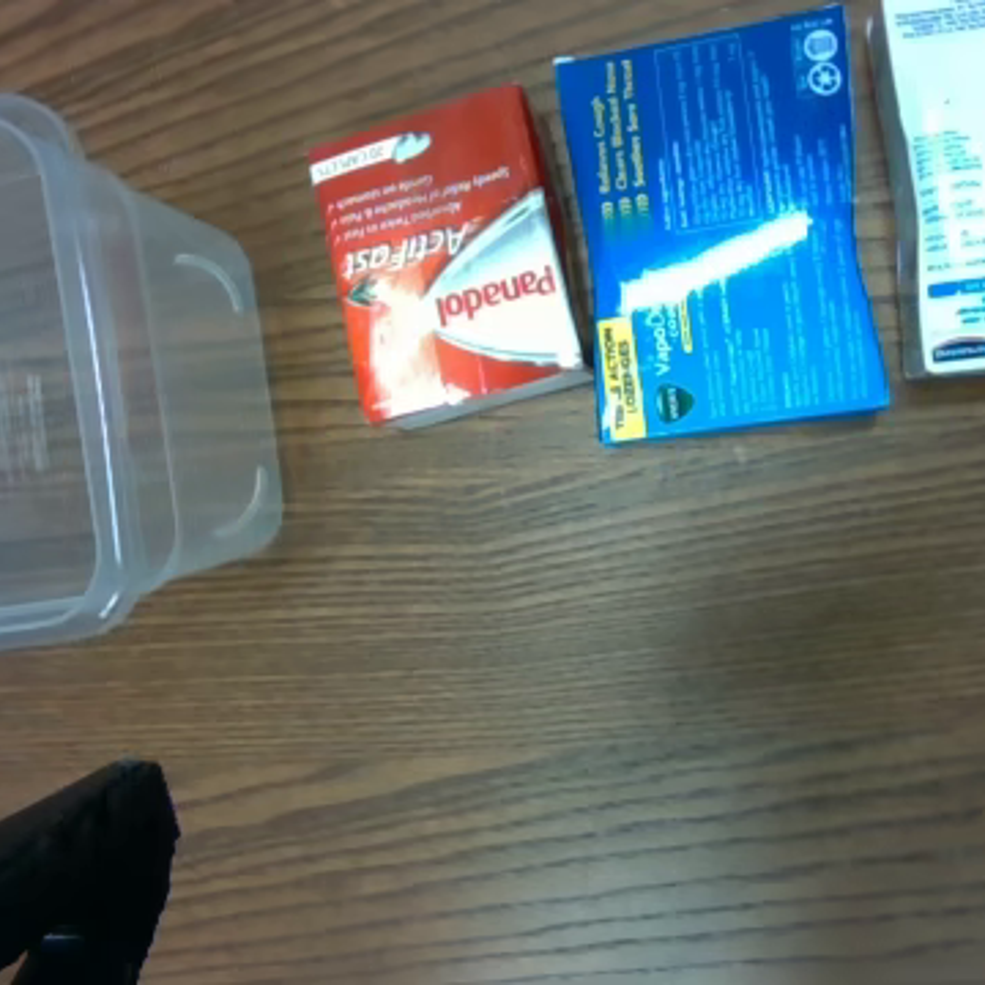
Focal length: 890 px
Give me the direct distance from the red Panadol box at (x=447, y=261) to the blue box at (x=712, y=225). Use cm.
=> 7.8
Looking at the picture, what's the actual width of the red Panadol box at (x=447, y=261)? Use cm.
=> 7.0
